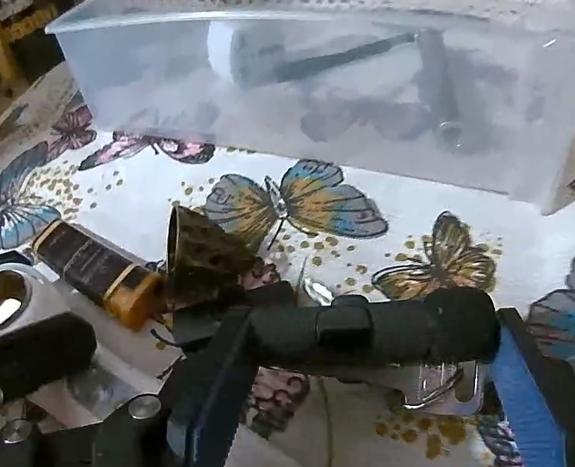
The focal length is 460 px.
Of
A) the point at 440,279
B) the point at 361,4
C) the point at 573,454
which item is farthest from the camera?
the point at 361,4

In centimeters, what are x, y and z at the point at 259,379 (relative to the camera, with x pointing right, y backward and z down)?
(-1.0, -14.0, 4.6)

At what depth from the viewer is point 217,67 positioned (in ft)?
0.609

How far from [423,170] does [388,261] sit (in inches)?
1.73

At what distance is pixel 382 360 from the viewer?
10.8cm

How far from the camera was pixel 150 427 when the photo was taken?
0.077m

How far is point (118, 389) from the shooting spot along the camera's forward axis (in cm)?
13.0

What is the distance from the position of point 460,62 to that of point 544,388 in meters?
0.106

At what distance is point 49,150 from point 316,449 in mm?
239

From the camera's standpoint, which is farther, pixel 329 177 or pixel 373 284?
pixel 329 177

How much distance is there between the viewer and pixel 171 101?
21.5 centimetres

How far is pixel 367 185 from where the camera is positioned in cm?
18.8

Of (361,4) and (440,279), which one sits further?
(361,4)

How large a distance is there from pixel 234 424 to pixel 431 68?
0.123 m

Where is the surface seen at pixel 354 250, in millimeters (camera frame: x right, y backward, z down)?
(24, -167, 6)

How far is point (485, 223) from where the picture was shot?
163 millimetres

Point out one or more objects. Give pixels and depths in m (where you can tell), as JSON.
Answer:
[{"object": "clear plastic box", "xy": [555, 85]}, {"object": "white oval magnifier", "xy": [4, 301], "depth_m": 0.142}, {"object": "black cylindrical flashlight", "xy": [384, 327], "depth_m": 0.107}, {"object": "perforated brass cone", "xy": [205, 264], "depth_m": 0.154}]

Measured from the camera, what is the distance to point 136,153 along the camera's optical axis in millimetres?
236
